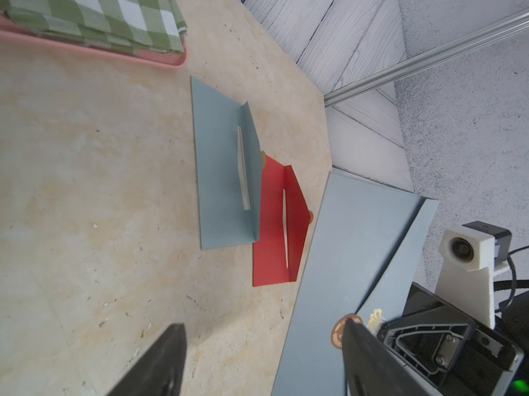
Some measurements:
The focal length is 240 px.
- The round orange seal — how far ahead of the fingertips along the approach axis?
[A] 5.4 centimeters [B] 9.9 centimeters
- A
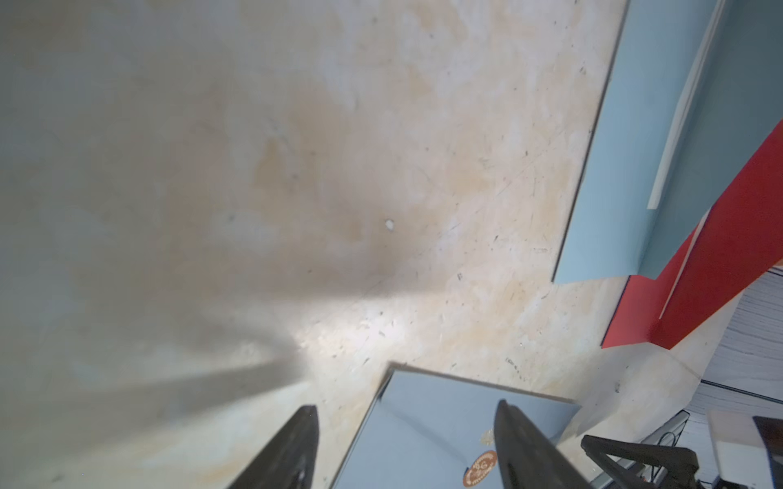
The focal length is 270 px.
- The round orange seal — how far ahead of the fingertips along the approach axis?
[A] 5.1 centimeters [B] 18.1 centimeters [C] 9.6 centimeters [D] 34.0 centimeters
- A
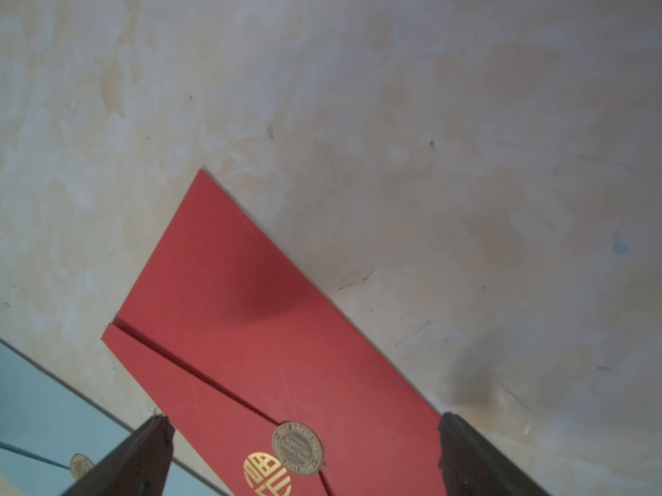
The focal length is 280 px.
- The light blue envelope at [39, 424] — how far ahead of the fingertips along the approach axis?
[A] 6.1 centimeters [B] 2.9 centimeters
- A
